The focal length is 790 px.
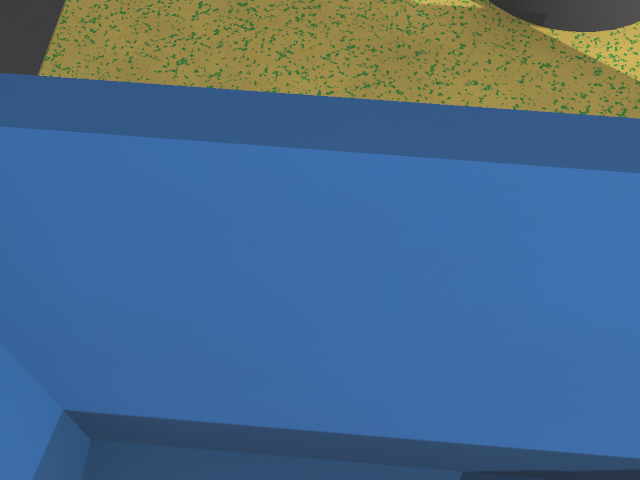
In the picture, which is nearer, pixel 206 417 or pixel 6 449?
pixel 6 449

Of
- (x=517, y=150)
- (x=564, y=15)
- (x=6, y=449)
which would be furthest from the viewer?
(x=564, y=15)

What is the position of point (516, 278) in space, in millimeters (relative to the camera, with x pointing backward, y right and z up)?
(-169, 42, -8)

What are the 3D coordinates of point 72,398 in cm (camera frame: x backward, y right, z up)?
(-27.5, -8.7, -5.6)

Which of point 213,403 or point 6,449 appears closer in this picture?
point 6,449

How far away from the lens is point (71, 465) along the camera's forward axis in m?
0.304

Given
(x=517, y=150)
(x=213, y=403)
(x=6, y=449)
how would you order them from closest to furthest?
(x=517, y=150) < (x=6, y=449) < (x=213, y=403)

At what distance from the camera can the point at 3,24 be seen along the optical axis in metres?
1.698

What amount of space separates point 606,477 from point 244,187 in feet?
0.763

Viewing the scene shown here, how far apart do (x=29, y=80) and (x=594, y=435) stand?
8.31 inches

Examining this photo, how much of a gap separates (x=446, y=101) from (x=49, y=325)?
0.871ft

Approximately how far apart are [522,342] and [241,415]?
0.382ft

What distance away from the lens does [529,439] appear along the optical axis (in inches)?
10.77

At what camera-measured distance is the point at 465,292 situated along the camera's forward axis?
0.579ft

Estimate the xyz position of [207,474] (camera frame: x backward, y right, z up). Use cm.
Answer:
(-32.0, -4.6, -9.5)

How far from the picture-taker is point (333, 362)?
8.77 inches

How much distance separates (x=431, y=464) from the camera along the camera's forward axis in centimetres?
31.5

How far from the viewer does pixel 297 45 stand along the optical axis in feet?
1.431

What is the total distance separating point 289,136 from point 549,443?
18.8cm

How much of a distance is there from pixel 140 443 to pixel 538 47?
296 mm

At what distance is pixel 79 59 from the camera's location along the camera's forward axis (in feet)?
1.409

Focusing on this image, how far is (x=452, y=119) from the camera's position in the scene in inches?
5.39
